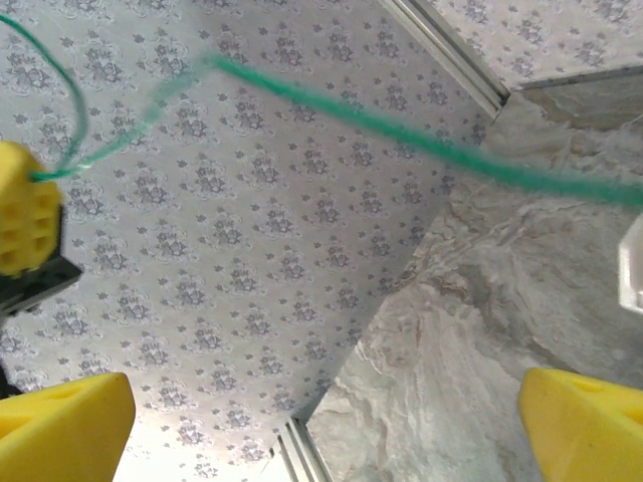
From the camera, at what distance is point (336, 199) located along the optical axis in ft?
2.257

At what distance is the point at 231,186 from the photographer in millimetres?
619

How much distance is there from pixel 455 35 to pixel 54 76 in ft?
2.005

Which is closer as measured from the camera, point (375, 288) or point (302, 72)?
point (302, 72)

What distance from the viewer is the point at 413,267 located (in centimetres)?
68.1

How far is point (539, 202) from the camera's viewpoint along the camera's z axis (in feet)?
1.756

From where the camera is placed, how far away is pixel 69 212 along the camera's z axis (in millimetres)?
547

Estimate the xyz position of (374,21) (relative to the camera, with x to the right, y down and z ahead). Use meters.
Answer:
(0.084, -0.362, 0.640)

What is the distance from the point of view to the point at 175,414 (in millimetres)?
671

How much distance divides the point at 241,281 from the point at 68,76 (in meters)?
0.378

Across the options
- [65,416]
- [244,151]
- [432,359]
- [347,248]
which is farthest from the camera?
[347,248]

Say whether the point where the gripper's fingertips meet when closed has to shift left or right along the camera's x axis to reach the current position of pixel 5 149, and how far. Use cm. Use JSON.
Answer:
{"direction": "left", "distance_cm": 15.1}

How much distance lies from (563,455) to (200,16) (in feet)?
2.082

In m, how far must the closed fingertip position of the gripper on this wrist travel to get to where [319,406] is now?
0.662

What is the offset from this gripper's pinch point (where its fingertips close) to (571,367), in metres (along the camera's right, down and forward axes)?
(0.257, 0.095, 0.310)

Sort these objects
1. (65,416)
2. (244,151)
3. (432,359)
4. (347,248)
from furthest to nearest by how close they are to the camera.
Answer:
1. (347,248)
2. (244,151)
3. (432,359)
4. (65,416)

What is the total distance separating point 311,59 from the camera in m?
0.619

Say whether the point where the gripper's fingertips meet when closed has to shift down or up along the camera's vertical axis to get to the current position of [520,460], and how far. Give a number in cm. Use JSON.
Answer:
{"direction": "down", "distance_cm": 19.0}

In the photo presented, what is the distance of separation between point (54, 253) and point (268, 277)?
462 mm

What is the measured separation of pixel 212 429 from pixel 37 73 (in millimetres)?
615

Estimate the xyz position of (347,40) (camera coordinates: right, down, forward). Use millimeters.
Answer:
(39, -325, 632)

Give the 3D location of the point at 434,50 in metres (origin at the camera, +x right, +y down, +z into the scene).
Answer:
(0.196, -0.335, 0.683)

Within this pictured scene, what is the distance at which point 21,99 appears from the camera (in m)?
0.500

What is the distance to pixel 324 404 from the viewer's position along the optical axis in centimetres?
69.7

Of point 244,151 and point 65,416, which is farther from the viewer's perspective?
point 244,151

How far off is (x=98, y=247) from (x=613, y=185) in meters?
0.686

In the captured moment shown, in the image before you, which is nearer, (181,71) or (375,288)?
(181,71)
